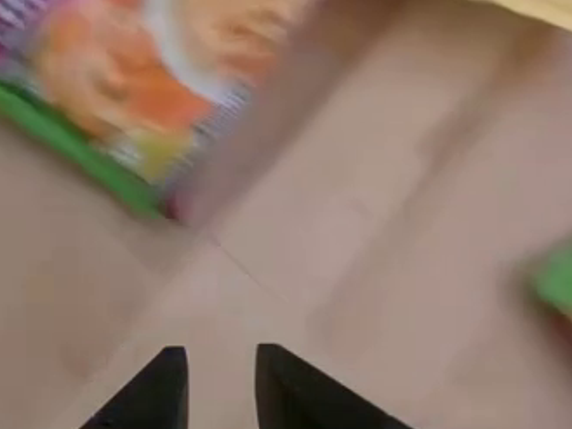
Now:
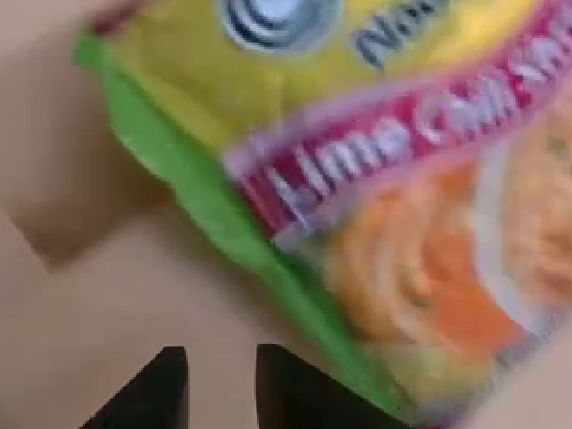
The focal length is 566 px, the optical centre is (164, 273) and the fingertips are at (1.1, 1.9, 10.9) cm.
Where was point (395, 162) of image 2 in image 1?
out of view
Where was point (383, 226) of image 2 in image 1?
[71, 41]
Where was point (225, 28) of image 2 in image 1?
out of view
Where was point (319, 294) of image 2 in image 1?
[44, 110]
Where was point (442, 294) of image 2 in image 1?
[135, 87]
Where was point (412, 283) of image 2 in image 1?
[107, 83]
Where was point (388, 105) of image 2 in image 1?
out of view
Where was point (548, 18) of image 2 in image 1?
out of view
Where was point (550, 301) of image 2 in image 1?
[234, 77]
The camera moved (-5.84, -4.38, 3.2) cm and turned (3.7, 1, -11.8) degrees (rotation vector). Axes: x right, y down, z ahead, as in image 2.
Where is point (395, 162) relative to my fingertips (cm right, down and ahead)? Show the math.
Match in image 1: out of view, so can't triangulate
Depth by eye ≈ 11.2 cm
Right of the camera = (x - centre x) * depth / focal length = (395 - 164) * 11.2 / 566 = 4.6 cm
Down from the camera = (y - centre y) * depth / focal length = (162 - 273) * 11.2 / 566 = -2.2 cm
From the fingertips = (right, down, depth) - fingertips = (4.6, -2.2, 11.2) - (1.1, 1.9, 10.9) = (3.5, -4.1, 0.3) cm
Between the fingers? no
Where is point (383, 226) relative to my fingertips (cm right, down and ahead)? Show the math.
Match in image 1: (71, 41)
Lens distortion: small
With the camera's turn undone = (71, 41) rotated by (-3.7, -1, 11.8) degrees = (108, 67)
Shift in x = 108 - 383 = -275 px
Pixels from centre = 108 - 164 = -56 px
Depth = (focal length * move right - pixels from centre * move ahead) / shift = (566 * (-5.84) - (-56) * 3.2) / (-275) = (-3305.44 - (-179.2)) / (-275) = -3126.24 / (-275) = 11.4 cm
Right of the camera = (x - centre x) * depth / focal length = (383 - 164) * 11.4 / 566 = 4.4 cm
Down from the camera = (y - centre y) * depth / focal length = (226 - 273) * 11.4 / 566 = -0.9 cm
From the fingertips = (right, down, depth) - fingertips = (4.4, -0.9, 11.4) - (1.1, 1.9, 10.9) = (3.3, -2.8, 0.5) cm
Between the fingers? no
